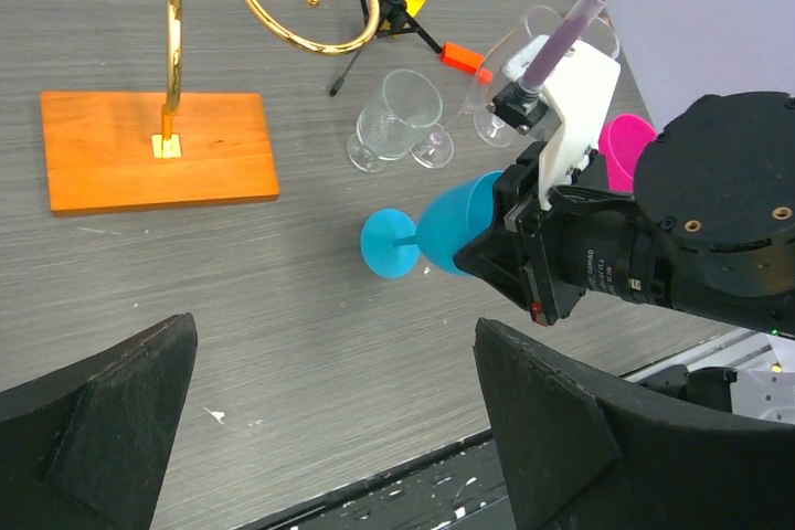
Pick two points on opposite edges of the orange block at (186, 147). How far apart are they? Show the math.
Actual span ~ 21.0 cm
Edge pixels: (45, 153), (270, 144)
Span in the image = sqrt((270 - 45)**2 + (153 - 144)**2) = 225 px
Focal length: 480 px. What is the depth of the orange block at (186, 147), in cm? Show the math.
Distance = focal length * actual span / span in the image = 480 * 21.0 / 225 = 44.8 cm
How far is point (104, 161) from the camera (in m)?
0.45
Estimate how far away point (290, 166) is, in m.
0.53
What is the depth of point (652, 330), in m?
0.67
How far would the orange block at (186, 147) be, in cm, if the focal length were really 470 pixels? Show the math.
Distance = focal length * actual span / span in the image = 470 * 21.0 / 225 = 43.9 cm
